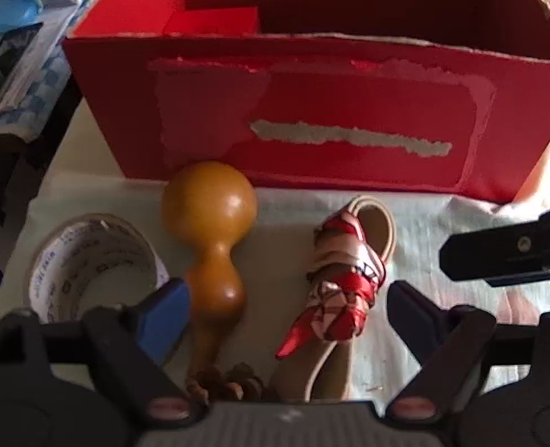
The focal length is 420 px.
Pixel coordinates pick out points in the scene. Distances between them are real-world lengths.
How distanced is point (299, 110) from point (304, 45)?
0.143ft

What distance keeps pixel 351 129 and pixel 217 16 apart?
0.20 meters

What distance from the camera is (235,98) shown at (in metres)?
0.22

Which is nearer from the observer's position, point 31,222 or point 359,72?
point 359,72

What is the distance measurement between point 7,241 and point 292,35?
90.0 centimetres

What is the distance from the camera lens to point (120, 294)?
0.26m

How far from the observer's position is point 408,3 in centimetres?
33.9

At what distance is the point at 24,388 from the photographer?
60 millimetres

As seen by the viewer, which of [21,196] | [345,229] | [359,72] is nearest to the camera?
[359,72]

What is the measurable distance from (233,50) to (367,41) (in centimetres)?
6.5

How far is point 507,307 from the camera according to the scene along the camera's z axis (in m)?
0.24

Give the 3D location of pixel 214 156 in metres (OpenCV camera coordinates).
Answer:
(-0.039, -0.044, 0.269)

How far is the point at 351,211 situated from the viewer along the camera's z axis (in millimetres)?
231

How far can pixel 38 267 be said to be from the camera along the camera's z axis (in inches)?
8.31

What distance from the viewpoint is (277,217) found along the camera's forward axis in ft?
0.91

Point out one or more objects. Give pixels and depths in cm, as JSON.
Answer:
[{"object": "red cardboard box", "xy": [326, 114], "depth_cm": 22.2}, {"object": "cluttered side table", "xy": [52, 84], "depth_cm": 42.3}, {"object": "brown wooden gourd", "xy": [213, 238], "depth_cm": 23.5}, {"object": "tape roll", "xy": [92, 261], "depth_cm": 25.5}]

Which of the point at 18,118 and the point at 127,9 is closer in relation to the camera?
the point at 127,9

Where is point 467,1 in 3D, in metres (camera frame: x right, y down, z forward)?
(0.180, -0.206, 0.322)
